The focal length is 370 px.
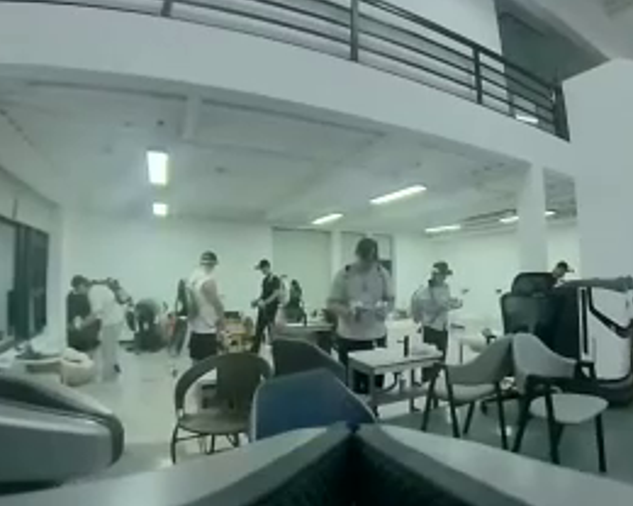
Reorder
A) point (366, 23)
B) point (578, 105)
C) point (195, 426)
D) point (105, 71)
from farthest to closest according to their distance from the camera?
1. point (578, 105)
2. point (366, 23)
3. point (105, 71)
4. point (195, 426)

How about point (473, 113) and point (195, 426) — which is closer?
point (195, 426)

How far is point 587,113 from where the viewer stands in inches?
153.75

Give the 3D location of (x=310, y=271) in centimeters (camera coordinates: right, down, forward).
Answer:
(-10.8, 31.6, 630.5)

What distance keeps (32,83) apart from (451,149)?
12.498 ft

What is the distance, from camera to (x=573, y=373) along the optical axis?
74.32 inches

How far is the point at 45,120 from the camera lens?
3.25 meters

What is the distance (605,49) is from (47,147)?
9092 millimetres

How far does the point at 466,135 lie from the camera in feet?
10.72

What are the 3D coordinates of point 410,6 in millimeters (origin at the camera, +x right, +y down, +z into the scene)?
(997, -2748, 3515)

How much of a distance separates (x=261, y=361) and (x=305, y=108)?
1850mm

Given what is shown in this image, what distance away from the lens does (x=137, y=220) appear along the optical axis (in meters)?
5.88

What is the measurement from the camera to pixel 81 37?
2106mm

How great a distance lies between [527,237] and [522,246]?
13.0 cm

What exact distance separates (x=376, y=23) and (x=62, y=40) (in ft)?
8.65

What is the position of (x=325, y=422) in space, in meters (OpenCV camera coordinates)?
(0.022, 0.571, 1.186)

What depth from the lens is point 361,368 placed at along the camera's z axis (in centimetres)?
294.9

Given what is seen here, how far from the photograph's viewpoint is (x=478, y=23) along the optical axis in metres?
3.96

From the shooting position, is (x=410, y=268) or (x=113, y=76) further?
(x=410, y=268)

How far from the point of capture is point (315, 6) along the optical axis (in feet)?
9.73

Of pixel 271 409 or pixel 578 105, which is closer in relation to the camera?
pixel 271 409

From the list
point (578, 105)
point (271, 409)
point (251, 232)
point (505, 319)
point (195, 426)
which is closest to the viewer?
point (271, 409)

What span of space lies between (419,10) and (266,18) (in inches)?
76.64
